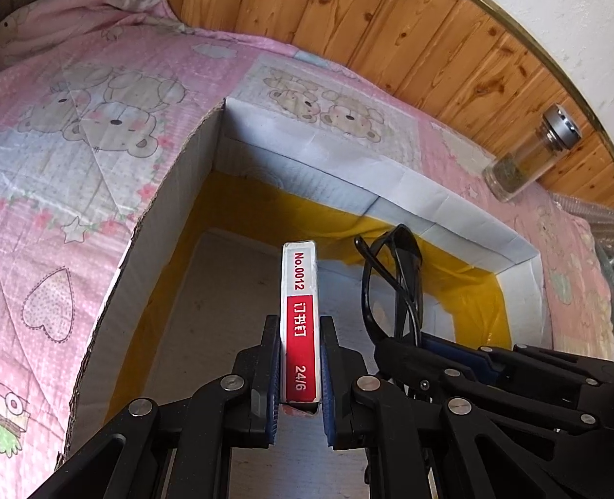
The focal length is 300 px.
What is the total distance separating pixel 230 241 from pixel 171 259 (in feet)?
0.27

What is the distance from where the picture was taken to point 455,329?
0.760ft

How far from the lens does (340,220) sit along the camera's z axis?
0.580 feet

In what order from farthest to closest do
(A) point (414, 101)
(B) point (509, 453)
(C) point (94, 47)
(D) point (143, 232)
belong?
(A) point (414, 101) → (C) point (94, 47) → (D) point (143, 232) → (B) point (509, 453)

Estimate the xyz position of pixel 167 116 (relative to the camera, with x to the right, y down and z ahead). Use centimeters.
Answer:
(-13.8, -13.2, 25.3)

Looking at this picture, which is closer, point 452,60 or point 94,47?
point 94,47

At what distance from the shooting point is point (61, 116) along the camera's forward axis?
208 millimetres

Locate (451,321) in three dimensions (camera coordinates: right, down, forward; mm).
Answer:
(127, 63, 237)

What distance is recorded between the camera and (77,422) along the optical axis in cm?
5.7

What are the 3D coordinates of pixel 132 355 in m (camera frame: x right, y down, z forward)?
(-0.072, 0.044, 0.104)

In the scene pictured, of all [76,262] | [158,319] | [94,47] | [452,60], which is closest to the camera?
[158,319]

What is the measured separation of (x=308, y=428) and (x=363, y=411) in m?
0.13

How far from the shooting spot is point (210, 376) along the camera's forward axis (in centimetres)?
17.4

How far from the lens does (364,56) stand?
380 mm

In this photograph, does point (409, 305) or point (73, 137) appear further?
point (73, 137)

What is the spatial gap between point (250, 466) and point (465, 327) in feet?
0.64

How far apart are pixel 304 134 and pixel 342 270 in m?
0.12

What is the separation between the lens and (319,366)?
0.10m

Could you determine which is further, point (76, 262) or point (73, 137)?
point (73, 137)

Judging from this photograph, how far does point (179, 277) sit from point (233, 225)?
53 mm

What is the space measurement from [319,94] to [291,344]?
343 mm

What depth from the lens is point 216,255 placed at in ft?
0.68

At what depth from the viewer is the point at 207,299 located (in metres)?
0.19
